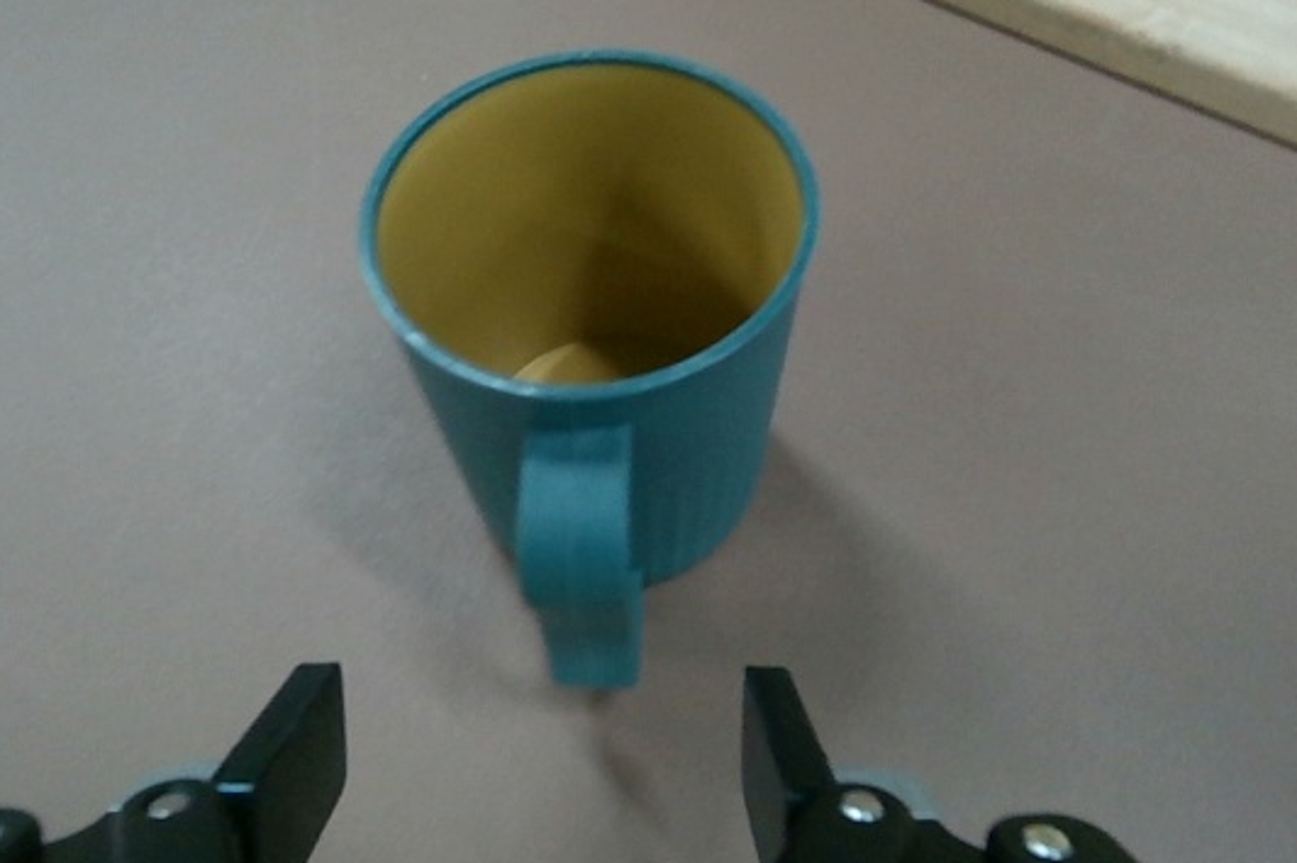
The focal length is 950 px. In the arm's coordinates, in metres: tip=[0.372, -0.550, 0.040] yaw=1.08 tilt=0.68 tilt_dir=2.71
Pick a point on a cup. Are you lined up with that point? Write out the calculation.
Cup: pixel (593, 313)
Where the gripper would land if lowered vertically: (567, 794)
Offset right in the picture ≈ 0.009 m
Offset up in the picture ≈ 0.119 m
Picture right, in the arm's axes = (cos(yaw), sin(yaw)) = (cos(1.08), sin(1.08)) = (0.471, 0.882)
Picture up, in the arm's axes = (-sin(yaw), cos(yaw)) = (-0.882, 0.471)
Move = offset right × picture right + offset up × picture up = 0.009 × (0.471, 0.882) + 0.119 × (-0.882, 0.471) = (-0.101, 0.064) m
Target = tip + move = (0.372, -0.550) + (-0.101, 0.064) = (0.271, -0.486) m
Distance to move = √((-0.101)² + 0.064²) = 0.120 m
Lined up (within 0.02 m)? 0.120 ≥ 0.02, so no
